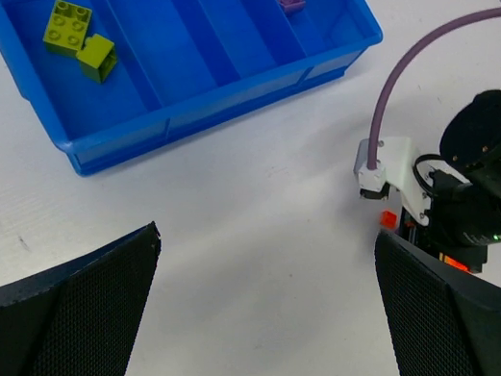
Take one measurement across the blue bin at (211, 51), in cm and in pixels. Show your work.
Real span: about 33.5 cm
Edge pixels: (8, 65), (348, 65)
Span in the image = 348 - 8 = 340 px
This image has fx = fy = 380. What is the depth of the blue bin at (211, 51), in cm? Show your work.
Distance from the camera = focal length * real span / span in the image = 380 * 33.5 / 340 = 37.4 cm
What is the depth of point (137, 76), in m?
0.36
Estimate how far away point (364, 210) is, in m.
0.45
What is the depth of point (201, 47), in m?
0.41
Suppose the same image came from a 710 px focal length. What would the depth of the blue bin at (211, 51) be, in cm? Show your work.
Distance from the camera = focal length * real span / span in the image = 710 * 33.5 / 340 = 70.0 cm
